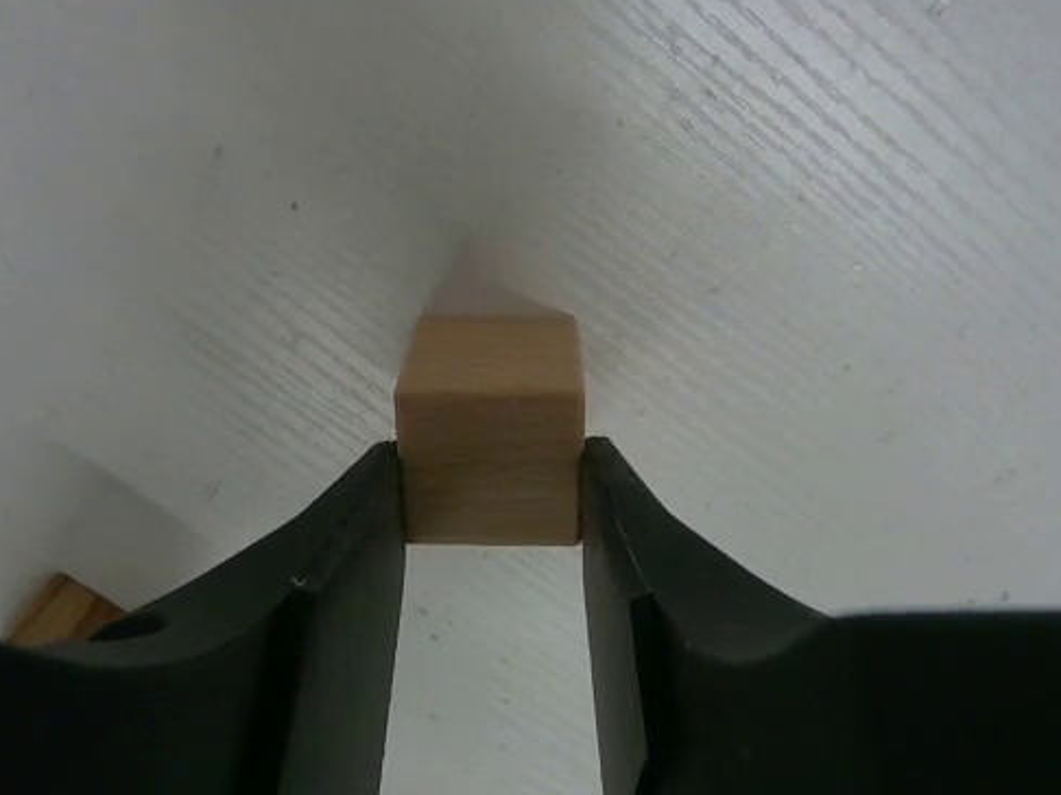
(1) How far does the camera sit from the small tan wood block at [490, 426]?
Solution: 13.7 centimeters.
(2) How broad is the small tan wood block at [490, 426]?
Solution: 2.9 centimeters.
